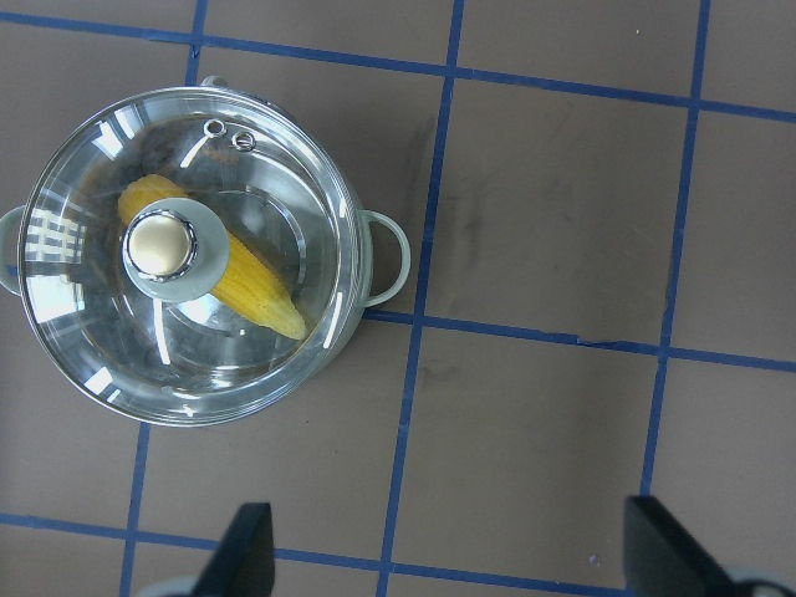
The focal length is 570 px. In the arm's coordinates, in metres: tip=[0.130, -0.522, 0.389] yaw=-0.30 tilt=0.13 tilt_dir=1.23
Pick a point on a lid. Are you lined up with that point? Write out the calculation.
Lid: pixel (189, 208)
Going straight down, the gripper lands at: (413, 374)
Offset right in the image ≈ -0.146 m
Offset up in the image ≈ 0.127 m
Image right, in the arm's axes = (cos(yaw), sin(yaw)) = (cos(-0.30), sin(-0.30)) = (0.955, -0.296)
Image up, in the arm's axes = (-sin(yaw), cos(yaw)) = (0.296, 0.955)
Move = offset right × image right + offset up × image up = -0.146 × (0.955, -0.296) + 0.127 × (0.296, 0.955) = (-0.102, 0.165) m
Goal = tip + move = (0.130, -0.522) + (-0.102, 0.165) = (0.028, -0.357) m
Length of the move = √((-0.102)² + 0.165²) = 0.194 m
Lined up (within 0.02 m)? 0.194 ≥ 0.02, so no
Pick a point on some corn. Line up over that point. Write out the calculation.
Corn: pixel (250, 289)
Going straight down, the gripper lands at: (413, 374)
Offset right in the image ≈ -0.129 m
Offset up in the image ≈ 0.079 m
Image right, in the arm's axes = (cos(yaw), sin(yaw)) = (cos(-0.30), sin(-0.30)) = (0.955, -0.296)
Image up, in the arm's axes = (-sin(yaw), cos(yaw)) = (0.296, 0.955)
Move = offset right × image right + offset up × image up = -0.129 × (0.955, -0.296) + 0.079 × (0.296, 0.955) = (-0.100, 0.114) m
Goal = tip + move = (0.130, -0.522) + (-0.100, 0.114) = (0.030, -0.408) m
Length of the move = √((-0.100)² + 0.114²) = 0.152 m
Lined up already (within 0.02 m)? 0.152 ≥ 0.02, so no
